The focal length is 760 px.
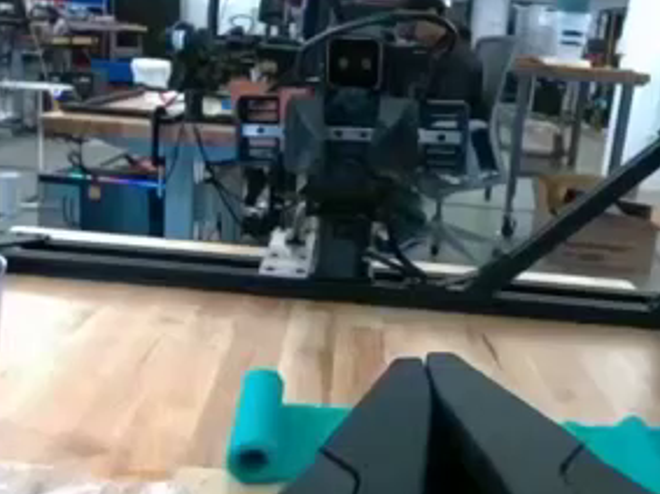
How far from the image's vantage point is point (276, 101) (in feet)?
2.034

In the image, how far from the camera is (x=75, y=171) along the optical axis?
262.7 centimetres

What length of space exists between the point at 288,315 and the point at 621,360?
0.969ft

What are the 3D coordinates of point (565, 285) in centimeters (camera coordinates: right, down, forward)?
(25.0, 4.1, 79.1)

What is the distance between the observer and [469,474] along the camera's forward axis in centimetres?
8.2

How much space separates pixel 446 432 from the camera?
0.286 ft

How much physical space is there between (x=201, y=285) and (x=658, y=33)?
439.0cm

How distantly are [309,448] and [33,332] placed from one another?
26.9 centimetres

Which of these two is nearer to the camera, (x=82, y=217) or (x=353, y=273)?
(x=353, y=273)

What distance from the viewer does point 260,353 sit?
60.7 centimetres

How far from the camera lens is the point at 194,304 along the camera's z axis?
27.52 inches

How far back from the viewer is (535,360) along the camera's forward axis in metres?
0.632

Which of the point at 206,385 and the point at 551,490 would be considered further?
the point at 206,385

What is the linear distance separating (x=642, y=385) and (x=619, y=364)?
0.040 m

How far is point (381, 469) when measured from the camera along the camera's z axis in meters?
0.068

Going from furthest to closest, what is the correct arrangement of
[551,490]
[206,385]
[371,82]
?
[371,82] > [206,385] > [551,490]

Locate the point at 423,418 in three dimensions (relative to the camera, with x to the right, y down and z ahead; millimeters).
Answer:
(10, 18, 80)

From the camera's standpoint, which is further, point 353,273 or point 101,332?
point 353,273

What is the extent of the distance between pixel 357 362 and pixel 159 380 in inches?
6.07

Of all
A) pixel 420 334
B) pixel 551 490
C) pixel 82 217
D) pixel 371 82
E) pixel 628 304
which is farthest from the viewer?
pixel 82 217

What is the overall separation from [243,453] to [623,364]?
35.1 cm

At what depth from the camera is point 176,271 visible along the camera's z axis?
2.441 ft

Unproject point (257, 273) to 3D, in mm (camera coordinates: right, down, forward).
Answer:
(-71, 27, 753)
